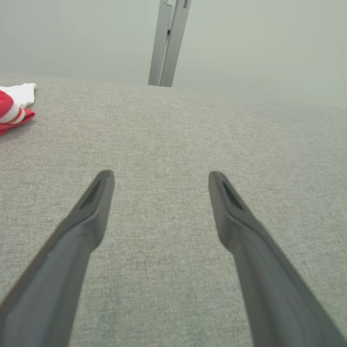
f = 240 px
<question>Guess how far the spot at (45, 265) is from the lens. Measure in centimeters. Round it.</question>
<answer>The spot at (45, 265) sits about 6 cm away.</answer>
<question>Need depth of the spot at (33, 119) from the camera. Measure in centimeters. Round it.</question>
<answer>Maybe 25 cm.</answer>
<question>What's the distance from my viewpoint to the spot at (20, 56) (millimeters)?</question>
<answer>575 mm or so.</answer>
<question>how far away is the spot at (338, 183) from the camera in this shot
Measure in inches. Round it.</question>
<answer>I'd say 11 in.</answer>
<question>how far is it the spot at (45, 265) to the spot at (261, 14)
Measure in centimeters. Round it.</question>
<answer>81 cm or so.</answer>
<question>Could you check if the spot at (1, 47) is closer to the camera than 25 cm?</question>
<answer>Nope</answer>
